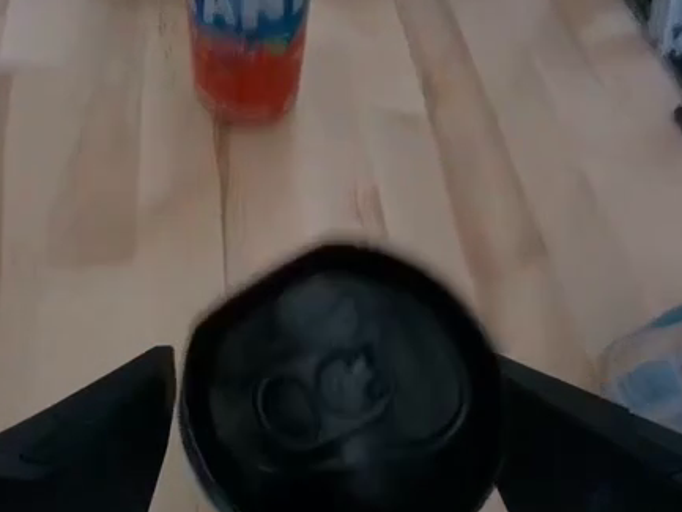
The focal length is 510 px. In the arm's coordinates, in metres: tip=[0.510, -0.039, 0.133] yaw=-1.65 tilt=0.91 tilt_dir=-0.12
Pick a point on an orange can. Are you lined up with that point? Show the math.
Orange can: pixel (246, 32)
Going straight down, the gripper lands at: (334, 377)
Error right in the picture ≈ -0.028 m
Error up in the picture ≈ 0.201 m
Picture right, in the arm's axes = (cos(yaw), sin(yaw)) = (cos(-1.65), sin(-1.65)) = (-0.079, -0.997)
Picture up, in the arm's axes = (-sin(yaw), cos(yaw)) = (0.997, -0.079)
Move = error right × picture right + error up × picture up = -0.028 × (-0.079, -0.997) + 0.201 × (0.997, -0.079) = (0.203, 0.012) m
New position = tip + move = (0.510, -0.039) + (0.203, 0.012) = (0.713, -0.027) m
Length of the move = √(0.203² + 0.012²) = 0.203 m
Lined up (within 0.02 m)? 0.203 ≥ 0.02, so no
